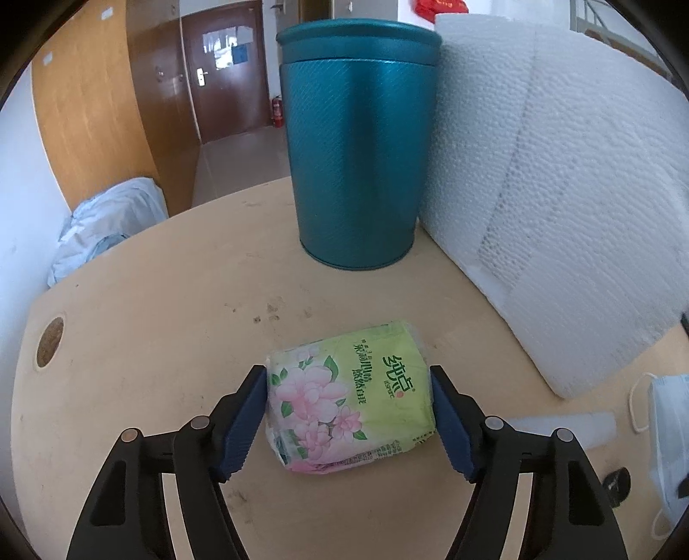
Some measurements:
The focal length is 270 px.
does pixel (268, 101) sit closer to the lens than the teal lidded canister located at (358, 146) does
No
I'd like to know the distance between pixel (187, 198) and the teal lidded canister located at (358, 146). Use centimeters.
186.5 cm
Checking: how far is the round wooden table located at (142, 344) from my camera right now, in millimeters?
120 mm
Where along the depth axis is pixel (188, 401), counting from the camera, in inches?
4.0 in
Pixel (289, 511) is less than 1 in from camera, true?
No
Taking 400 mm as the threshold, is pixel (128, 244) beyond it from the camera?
No
